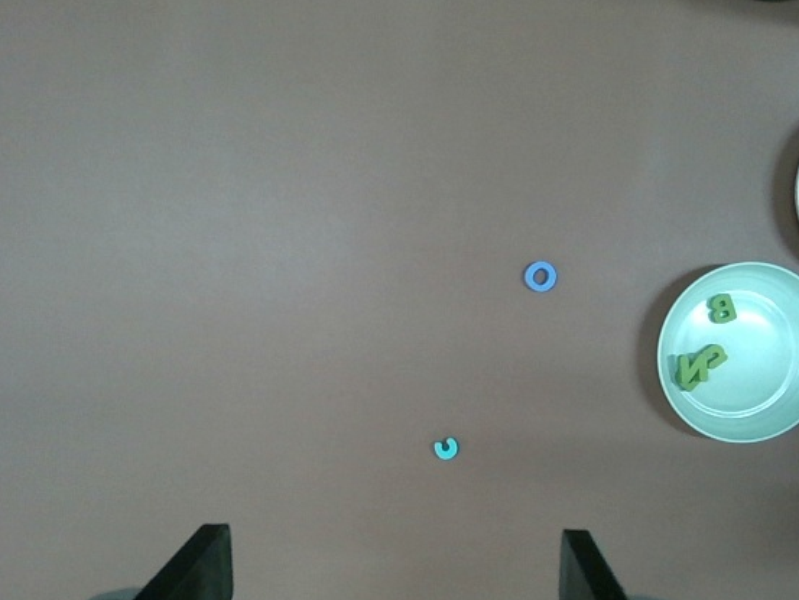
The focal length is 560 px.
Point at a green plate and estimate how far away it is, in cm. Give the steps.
Position in the image: (747, 337)
Edge pixels: (746, 263), (746, 441)
Apparent span = 441 − 263 = 178 px
Actual span ≈ 19.7 cm
Depth = focal length × actual span ÷ apparent span = 560 × 19.7 ÷ 178 = 62.0 cm
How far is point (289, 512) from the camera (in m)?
0.632
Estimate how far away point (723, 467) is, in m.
0.643
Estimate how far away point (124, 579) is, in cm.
63.3
